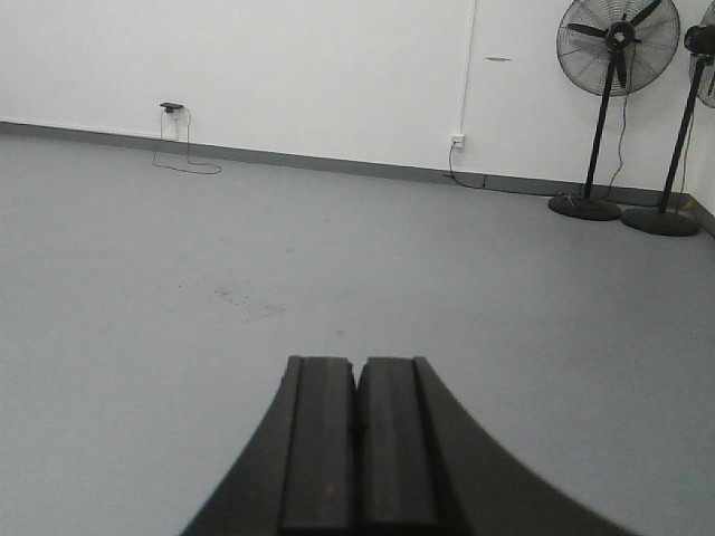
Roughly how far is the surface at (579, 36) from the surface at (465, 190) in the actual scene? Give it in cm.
Roughly 105.2 centimetres in a straight line.
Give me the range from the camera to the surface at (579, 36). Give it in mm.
I'd say 3050 millimetres.
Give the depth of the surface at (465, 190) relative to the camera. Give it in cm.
About 348.2 centimetres from the camera.
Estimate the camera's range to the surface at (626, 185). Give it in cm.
That's 333.6 centimetres.
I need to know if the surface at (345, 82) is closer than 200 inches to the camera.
yes
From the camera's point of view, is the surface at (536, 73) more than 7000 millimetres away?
no
